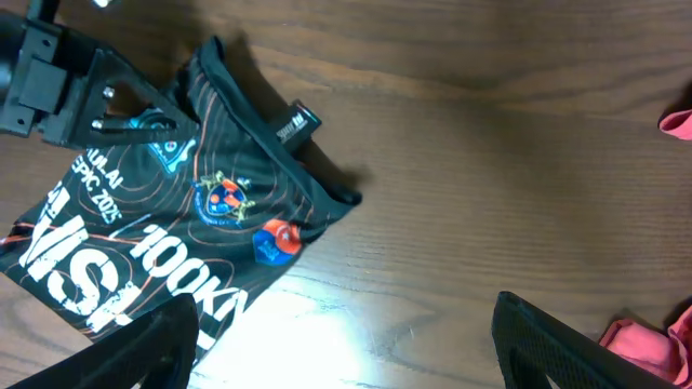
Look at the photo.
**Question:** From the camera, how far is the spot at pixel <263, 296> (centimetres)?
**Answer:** 29.8 centimetres.

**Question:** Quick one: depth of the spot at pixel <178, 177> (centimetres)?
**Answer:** It's about 28.3 centimetres away.

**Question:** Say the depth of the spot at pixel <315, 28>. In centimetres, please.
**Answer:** Its depth is about 29.8 centimetres.

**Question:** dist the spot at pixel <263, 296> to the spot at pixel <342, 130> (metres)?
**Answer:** My estimate is 0.156 metres.

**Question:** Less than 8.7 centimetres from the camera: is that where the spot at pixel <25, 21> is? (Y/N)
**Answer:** N

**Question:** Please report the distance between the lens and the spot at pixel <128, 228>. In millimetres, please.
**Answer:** The depth is 283 millimetres.

